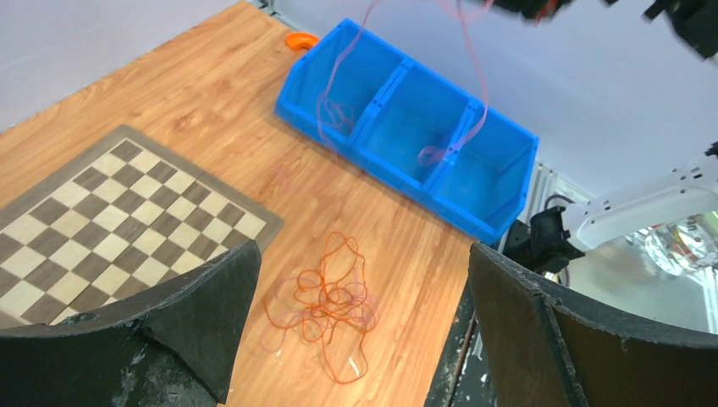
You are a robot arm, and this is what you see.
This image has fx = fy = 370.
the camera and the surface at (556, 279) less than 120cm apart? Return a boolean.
true
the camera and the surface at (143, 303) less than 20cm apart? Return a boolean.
true
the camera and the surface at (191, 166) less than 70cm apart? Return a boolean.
true
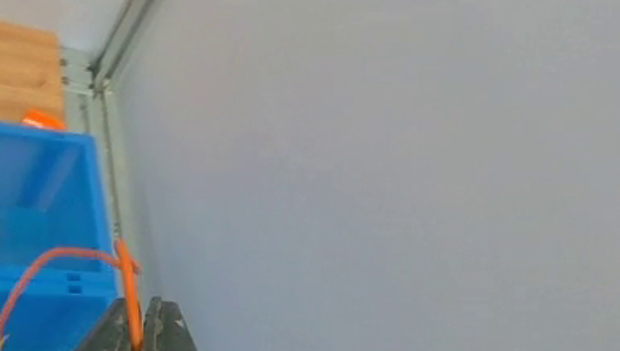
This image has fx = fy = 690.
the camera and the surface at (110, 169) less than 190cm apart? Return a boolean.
true
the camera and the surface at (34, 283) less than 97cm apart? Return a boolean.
true
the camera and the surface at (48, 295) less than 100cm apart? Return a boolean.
true
